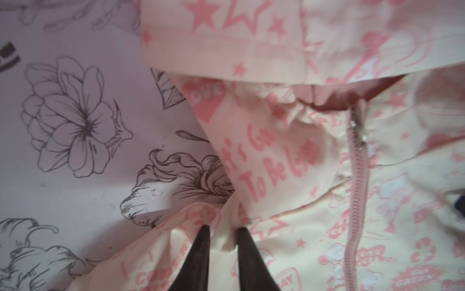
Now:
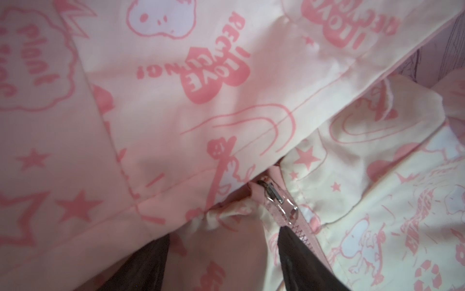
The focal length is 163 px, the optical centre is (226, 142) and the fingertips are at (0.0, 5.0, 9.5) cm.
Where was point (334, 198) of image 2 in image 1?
[397, 146]
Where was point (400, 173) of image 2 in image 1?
[457, 148]
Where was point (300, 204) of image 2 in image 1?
[368, 140]
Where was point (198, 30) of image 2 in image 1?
out of view
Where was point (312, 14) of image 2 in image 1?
out of view
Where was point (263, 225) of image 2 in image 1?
[337, 141]
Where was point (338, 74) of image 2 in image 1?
out of view
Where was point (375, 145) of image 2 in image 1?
[446, 120]
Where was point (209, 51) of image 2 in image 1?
out of view
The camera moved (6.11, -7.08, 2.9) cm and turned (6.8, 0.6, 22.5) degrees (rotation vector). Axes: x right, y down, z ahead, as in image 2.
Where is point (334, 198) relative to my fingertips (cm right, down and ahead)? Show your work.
Match in image 1: (397, 146)
Lens distortion: small
With the camera's turn undone = (397, 146) rotated by (-6.8, -0.6, -22.5) degrees = (384, 101)
Disparity in y = 101 - 198 = -97 px
Pixels from centre = 101 - 142 = -41 px
Depth = (focal length * move down - pixels from centre * move ahead) / disparity = (163 * (-7.08) - (-41) * 2.9) / (-97) = (-1154.04 - (-118.9)) / (-97) = -1035.14 / (-97) = 10.7 cm
Right of the camera: about 7.2 cm
Down from the camera: about 3.4 cm
Offset = (right, down, depth) - fingertips = (7.2, 3.4, 10.7) - (0.0, 5.0, 9.5) = (7.2, -1.6, 1.2) cm
Is that point where the fingertips would close? no
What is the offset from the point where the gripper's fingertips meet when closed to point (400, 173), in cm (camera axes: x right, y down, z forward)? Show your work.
Match in image 1: (457, 148)
Lens distortion: small
With the camera's turn undone = (457, 148) rotated by (-6.8, -0.6, -22.5) degrees = (436, 81)
Disparity in y = 81 - 173 = -92 px
Pixels from centre = 81 - 142 = -61 px
Depth = (focal length * move down - pixels from centre * move ahead) / disparity = (163 * (-7.08) - (-61) * 2.9) / (-92) = (-1154.04 - (-176.9)) / (-92) = -977.14 / (-92) = 10.6 cm
Right of the camera = (x - centre x) * depth / focal length = (400 - 226) * 10.6 / 163 = 11.3 cm
Down from the camera = (y - centre y) * depth / focal length = (173 - 142) * 10.6 / 163 = 2.0 cm
Offset = (right, down, depth) - fingertips = (11.3, 2.0, 10.6) - (0.0, 5.0, 9.5) = (11.3, -3.0, 1.1) cm
Is that point where the fingertips would close? no
